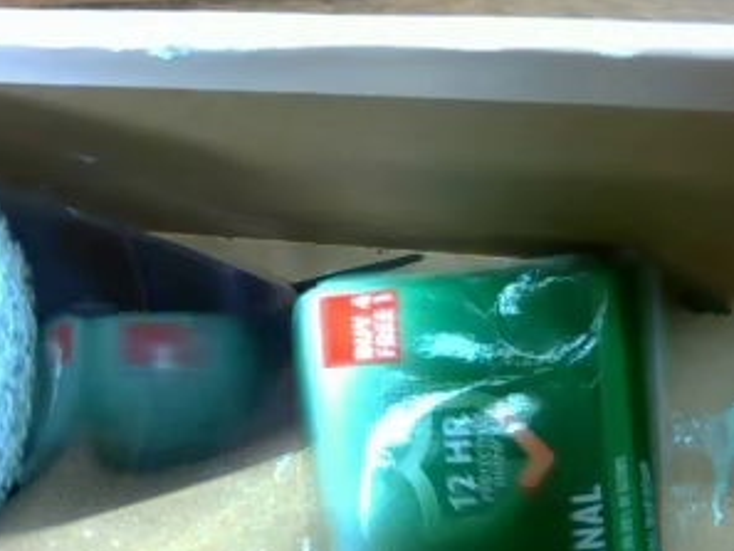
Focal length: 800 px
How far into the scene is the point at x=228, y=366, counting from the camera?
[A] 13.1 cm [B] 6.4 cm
A
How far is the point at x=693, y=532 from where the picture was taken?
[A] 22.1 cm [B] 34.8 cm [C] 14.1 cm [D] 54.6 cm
C
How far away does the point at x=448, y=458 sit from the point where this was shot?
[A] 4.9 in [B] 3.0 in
A
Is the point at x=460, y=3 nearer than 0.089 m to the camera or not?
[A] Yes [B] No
B
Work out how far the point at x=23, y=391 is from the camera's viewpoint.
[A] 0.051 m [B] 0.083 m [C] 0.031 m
B
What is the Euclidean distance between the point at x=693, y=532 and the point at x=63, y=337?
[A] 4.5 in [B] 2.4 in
A
